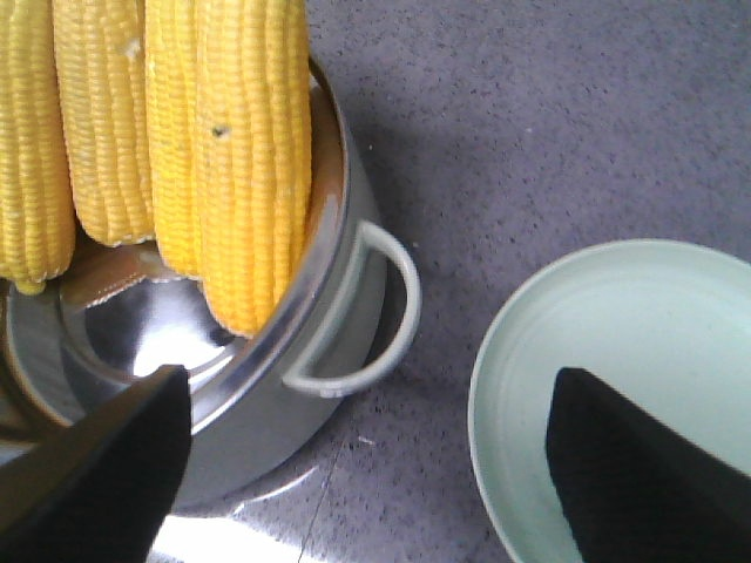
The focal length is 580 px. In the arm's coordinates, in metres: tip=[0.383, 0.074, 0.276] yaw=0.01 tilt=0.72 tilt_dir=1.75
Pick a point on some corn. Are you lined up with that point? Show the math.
Corn: at (97, 32)
Spot straight below the gripper: (423, 448)
Offset right in the image ≈ -0.131 m
Offset up in the image ≈ 0.167 m
Image right, in the arm's axes = (cos(yaw), sin(yaw)) = (cos(0.01), sin(0.01)) = (1.000, 0.010)
Image up, in the arm's axes = (-sin(yaw), cos(yaw)) = (-0.010, 1.000)
Move = offset right * image right + offset up * image up = -0.131 * (1.000, 0.010) + 0.167 * (-0.010, 1.000) = (-0.133, 0.166) m
Goal = tip + move = (0.383, 0.074) + (-0.133, 0.166) = (0.250, 0.240) m
Length of the move = sqrt((-0.133)^2 + 0.166^2) = 0.213 m
Lined up (within 0.02 m)? 0.213 >= 0.02, so no
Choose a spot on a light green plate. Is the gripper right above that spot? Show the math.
Light green plate: at (650, 316)
Spot straight below the gripper: (423, 448)
Offset right in the image ≈ 0.125 m
Offset up in the image ≈ 0.069 m
Image right, in the arm's axes = (cos(yaw), sin(yaw)) = (cos(0.01), sin(0.01)) = (1.000, 0.010)
Image up, in the arm's axes = (-sin(yaw), cos(yaw)) = (-0.010, 1.000)
Move = offset right * image right + offset up * image up = 0.125 * (1.000, 0.010) + 0.069 * (-0.010, 1.000) = (0.124, 0.070) m
Goal = tip + move = (0.383, 0.074) + (0.124, 0.070) = (0.507, 0.144) m
Length of the move = sqrt(0.124^2 + 0.070^2) = 0.142 m
Lined up (within 0.02 m)? 0.142 >= 0.02, so no
